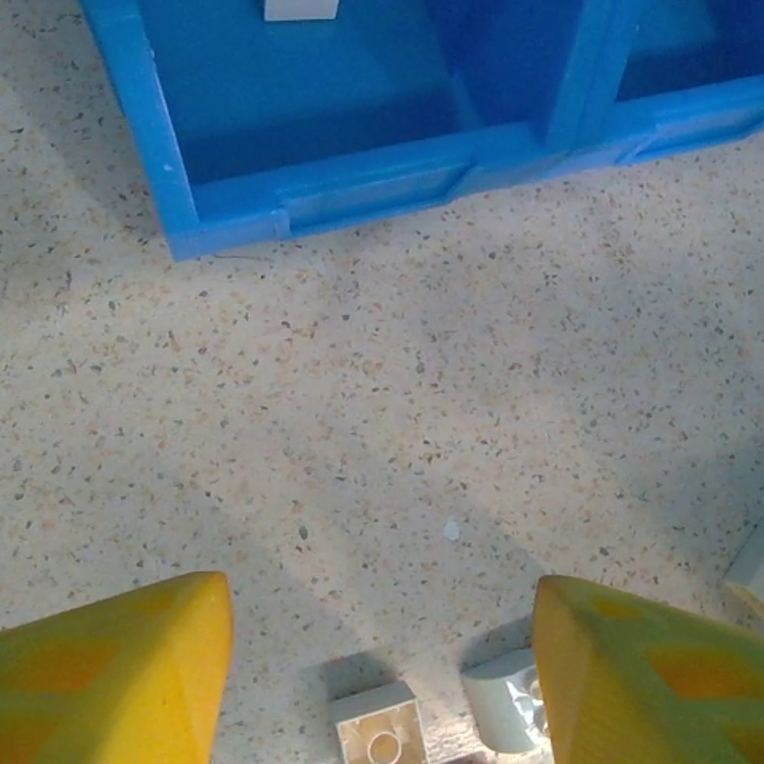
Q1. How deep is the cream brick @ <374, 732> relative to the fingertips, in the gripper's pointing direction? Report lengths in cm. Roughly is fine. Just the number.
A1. 8

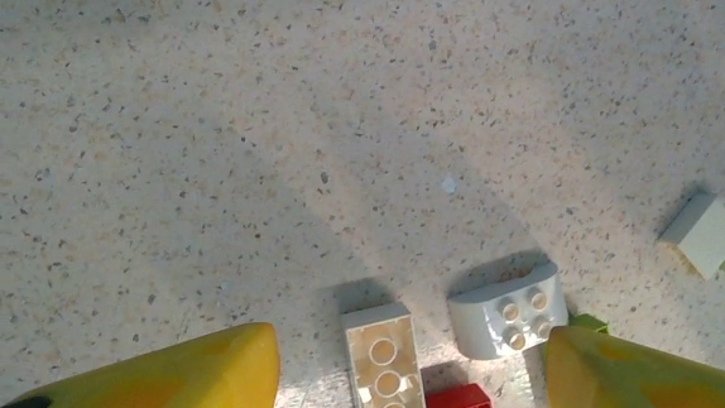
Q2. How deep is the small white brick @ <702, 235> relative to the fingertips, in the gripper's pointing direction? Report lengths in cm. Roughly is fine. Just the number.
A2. 17

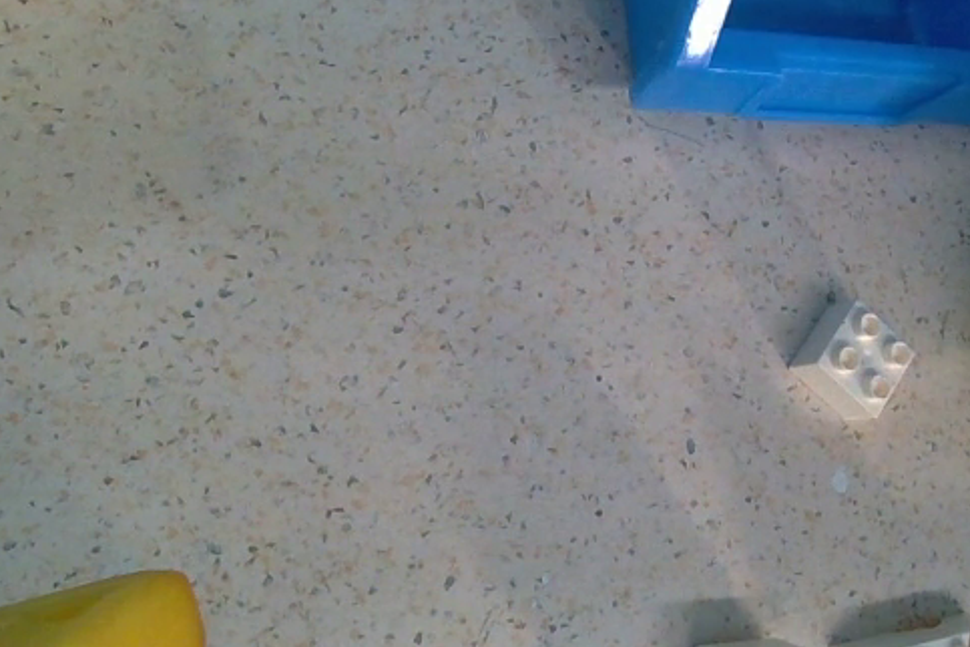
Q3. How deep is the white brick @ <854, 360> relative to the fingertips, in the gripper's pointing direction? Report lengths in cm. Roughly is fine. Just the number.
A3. 18

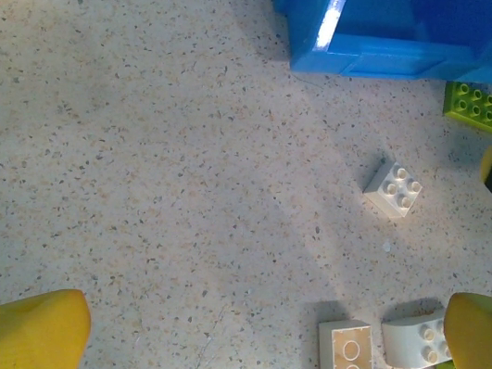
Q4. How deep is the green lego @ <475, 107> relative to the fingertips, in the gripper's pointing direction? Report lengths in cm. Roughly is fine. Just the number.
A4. 26

